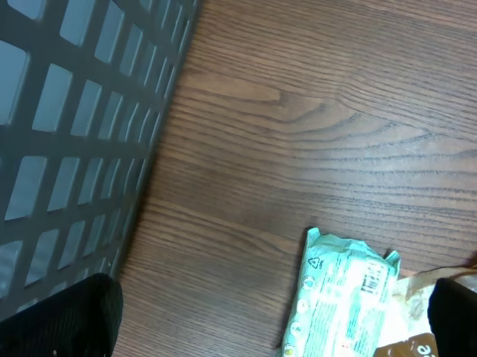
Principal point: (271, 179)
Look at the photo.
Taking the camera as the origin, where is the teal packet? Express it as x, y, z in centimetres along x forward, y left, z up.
[25.7, -6.1, -7.9]
